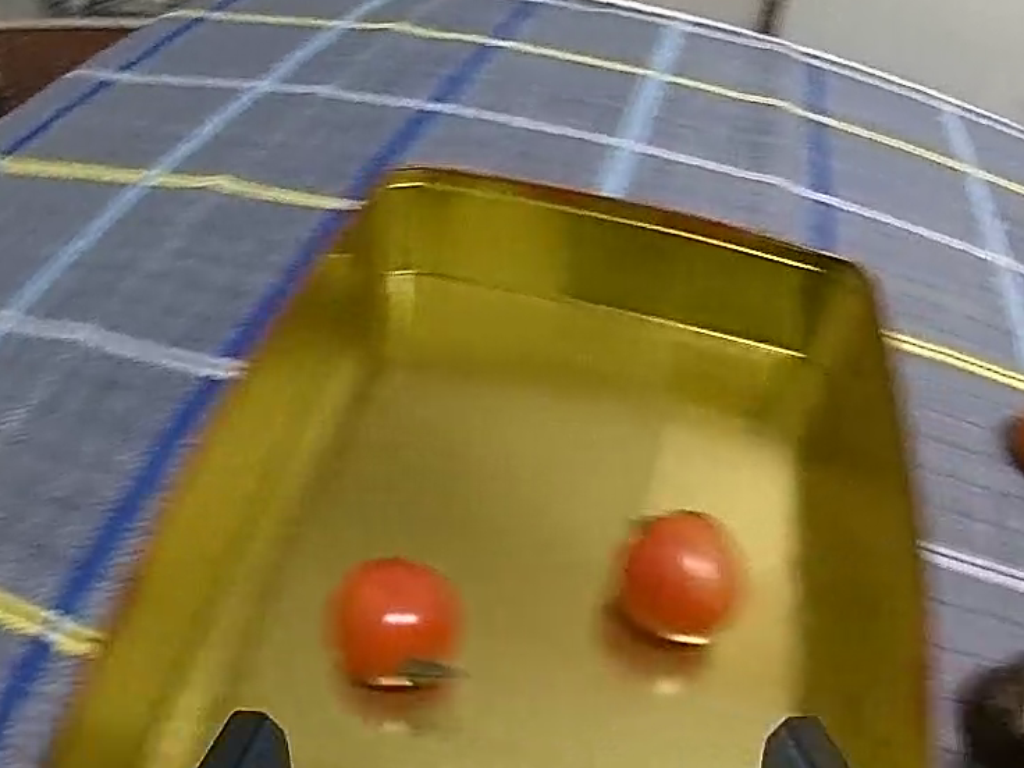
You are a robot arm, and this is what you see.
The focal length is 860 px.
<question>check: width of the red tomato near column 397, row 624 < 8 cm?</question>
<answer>yes</answer>
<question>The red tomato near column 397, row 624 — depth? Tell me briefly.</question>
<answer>It's 19.6 cm away.</answer>
